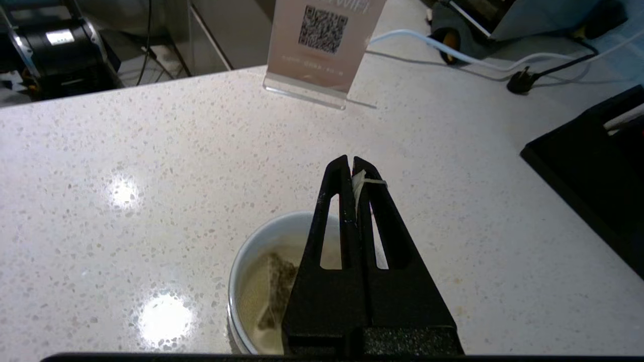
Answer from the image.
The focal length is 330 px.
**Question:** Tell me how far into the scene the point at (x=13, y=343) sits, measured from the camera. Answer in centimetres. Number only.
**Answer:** 19.9

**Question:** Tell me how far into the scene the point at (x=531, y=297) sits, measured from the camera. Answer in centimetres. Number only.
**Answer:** 31.8

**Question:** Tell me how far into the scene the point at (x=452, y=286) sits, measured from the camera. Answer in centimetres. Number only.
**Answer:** 30.1

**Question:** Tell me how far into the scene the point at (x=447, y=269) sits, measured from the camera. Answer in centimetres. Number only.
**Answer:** 30.9

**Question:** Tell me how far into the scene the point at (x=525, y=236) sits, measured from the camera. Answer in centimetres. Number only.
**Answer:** 35.7

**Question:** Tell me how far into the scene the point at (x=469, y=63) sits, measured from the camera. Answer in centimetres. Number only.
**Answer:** 51.7

